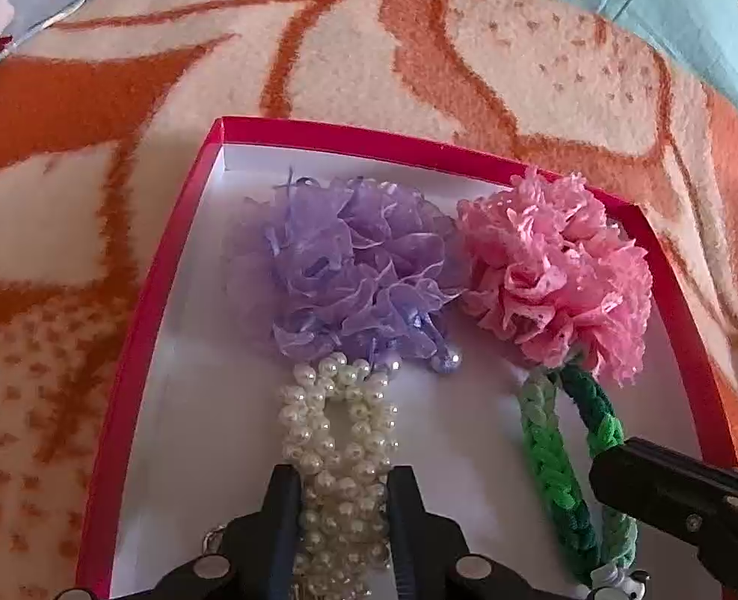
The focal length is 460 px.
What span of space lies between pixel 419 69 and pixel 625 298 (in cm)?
19.1

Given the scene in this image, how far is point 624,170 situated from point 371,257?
0.765 ft

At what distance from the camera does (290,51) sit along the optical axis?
24.9 cm

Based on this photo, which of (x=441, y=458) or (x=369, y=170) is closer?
(x=441, y=458)

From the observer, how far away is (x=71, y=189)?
0.174 metres

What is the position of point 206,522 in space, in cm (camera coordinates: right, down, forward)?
(-4.3, 5.8, 10.6)

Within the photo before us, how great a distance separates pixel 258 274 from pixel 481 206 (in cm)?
8.3

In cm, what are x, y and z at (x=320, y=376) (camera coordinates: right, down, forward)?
(-1.4, 2.3, 13.5)

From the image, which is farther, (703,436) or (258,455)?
(703,436)

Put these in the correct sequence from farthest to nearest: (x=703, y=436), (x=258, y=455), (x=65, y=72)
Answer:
(x=65, y=72) → (x=703, y=436) → (x=258, y=455)

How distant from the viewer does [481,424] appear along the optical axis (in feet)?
0.483

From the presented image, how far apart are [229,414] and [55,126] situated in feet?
0.633

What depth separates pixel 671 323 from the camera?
180 millimetres

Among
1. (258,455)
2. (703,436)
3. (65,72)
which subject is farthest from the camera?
(65,72)

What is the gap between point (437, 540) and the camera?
0.082m

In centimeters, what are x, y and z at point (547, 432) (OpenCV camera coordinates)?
(5.9, 4.2, 13.9)

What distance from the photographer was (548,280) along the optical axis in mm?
139

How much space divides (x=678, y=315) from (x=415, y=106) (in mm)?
175

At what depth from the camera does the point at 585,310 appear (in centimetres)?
14.0

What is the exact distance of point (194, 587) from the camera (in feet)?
0.207

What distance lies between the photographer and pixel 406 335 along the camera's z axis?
14.2 cm

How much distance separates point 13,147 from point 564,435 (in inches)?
11.44

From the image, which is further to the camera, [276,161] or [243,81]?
[243,81]
